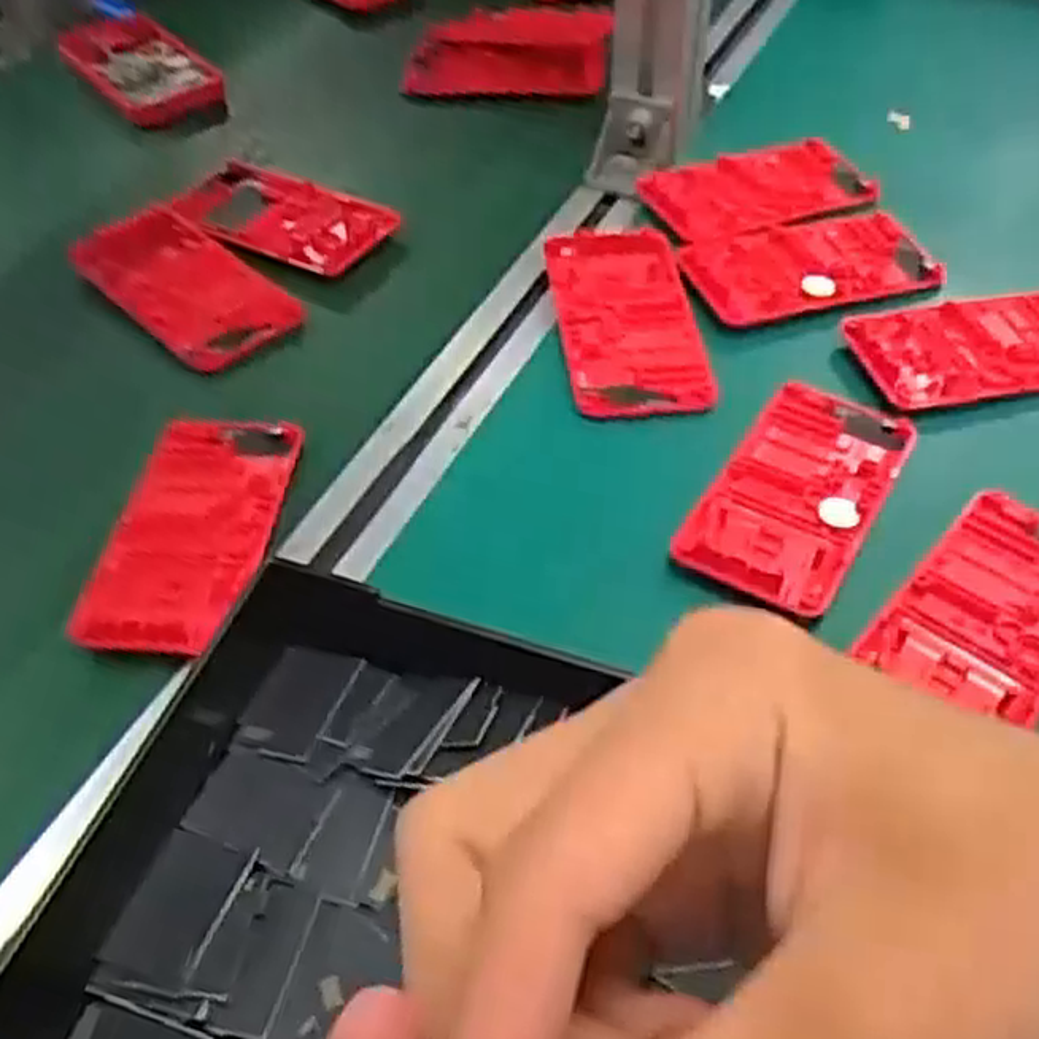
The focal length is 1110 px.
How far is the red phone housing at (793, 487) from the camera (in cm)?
43.9
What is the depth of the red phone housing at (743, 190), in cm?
58.5
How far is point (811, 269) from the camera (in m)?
0.535
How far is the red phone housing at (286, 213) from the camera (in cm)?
57.6
